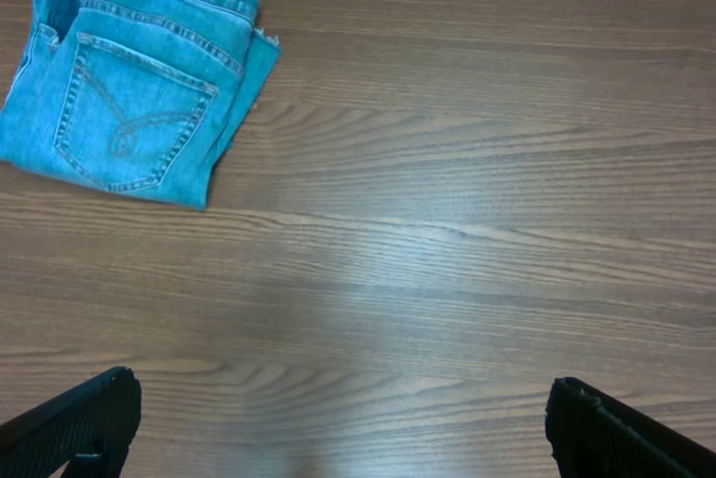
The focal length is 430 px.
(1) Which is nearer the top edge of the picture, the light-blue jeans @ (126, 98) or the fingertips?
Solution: The light-blue jeans @ (126, 98)
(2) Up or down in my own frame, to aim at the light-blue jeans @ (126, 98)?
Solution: Up
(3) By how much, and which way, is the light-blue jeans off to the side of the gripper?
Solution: Left 0.215 metres
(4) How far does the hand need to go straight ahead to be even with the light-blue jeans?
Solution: 0.365 metres
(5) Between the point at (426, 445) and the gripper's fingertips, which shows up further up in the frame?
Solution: The gripper's fingertips
